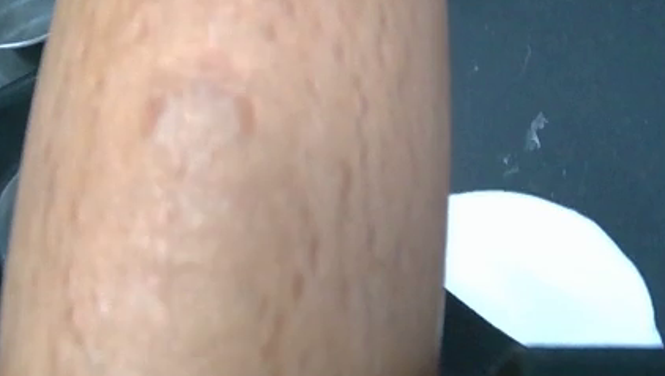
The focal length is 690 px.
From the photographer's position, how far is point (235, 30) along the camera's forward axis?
2.48 inches

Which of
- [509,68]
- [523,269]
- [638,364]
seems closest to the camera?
[638,364]

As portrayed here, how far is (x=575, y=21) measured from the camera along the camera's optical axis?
0.251 m

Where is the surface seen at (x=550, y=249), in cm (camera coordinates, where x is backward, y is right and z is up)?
(-22.1, 7.0, -2.0)

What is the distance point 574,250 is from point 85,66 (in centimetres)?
18.8

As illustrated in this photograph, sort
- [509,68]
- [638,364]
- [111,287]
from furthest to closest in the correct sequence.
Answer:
[509,68], [111,287], [638,364]

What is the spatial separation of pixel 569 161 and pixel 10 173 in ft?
0.630

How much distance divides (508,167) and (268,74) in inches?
7.22

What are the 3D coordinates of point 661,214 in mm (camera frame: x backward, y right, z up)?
(-227, 109, -9)

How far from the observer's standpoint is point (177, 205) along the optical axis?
5.7 cm

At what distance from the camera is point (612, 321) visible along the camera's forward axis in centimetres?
21.3

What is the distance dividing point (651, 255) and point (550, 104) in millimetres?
61

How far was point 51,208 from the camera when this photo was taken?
62mm

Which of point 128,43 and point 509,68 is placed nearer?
point 128,43

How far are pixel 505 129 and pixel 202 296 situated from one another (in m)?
0.198

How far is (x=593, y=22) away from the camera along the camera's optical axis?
9.87 inches

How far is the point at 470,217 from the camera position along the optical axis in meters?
0.226

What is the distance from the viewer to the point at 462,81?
244 mm

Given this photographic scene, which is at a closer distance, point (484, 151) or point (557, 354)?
point (557, 354)

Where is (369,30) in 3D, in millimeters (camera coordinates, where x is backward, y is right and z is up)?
(-70, 4, 16)

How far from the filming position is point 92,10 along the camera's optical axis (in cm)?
6.8
